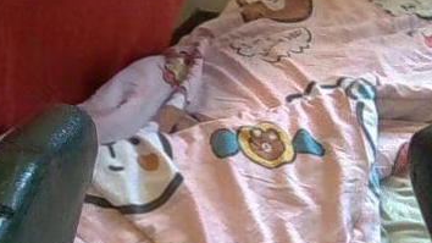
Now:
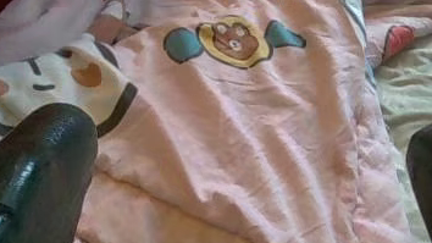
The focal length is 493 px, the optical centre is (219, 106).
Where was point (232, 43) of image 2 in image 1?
[264, 145]
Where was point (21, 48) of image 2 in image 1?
[103, 131]
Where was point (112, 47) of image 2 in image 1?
[171, 136]
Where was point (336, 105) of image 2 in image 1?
[337, 210]
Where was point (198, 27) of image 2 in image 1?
[238, 129]
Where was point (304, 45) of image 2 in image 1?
[322, 154]
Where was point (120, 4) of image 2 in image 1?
[183, 95]
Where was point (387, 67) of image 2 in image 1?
[397, 177]
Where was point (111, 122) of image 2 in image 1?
[160, 201]
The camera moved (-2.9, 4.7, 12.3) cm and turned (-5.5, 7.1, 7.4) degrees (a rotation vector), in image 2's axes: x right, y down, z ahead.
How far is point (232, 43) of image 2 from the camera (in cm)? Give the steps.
Match in image 1: (264, 145)
Lens distortion: small
Corrected for the turn = (264, 145) rotated by (5.5, -7.1, -7.4) degrees = (204, 95)
Shift in y = 95 - 43 = 52 px
Pixels from centre = 95 - 106 = -11 px
Depth = (focal length · move down - pixels from centre · move ahead) / shift = (493 · 4.7 - (-11) · 12.3) / 52 = (2317.1 - (-135.3)) / 52 = 2452.4 / 52 = 47.2 cm
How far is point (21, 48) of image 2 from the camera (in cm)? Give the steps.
Match in image 1: (103, 131)
Lens distortion: small
Corrected for the turn = (103, 131) rotated by (5.5, -7.1, -7.4) degrees = (38, 103)
Shift in y = 103 - 48 = 55 px
Pixels from centre = 103 - 106 = -3 px
Depth = (focal length · move down - pixels from centre · move ahead) / shift = (493 · 4.7 - (-3) · 12.3) / 55 = (2317.1 - (-36.9)) / 55 = 2354 / 55 = 42.8 cm
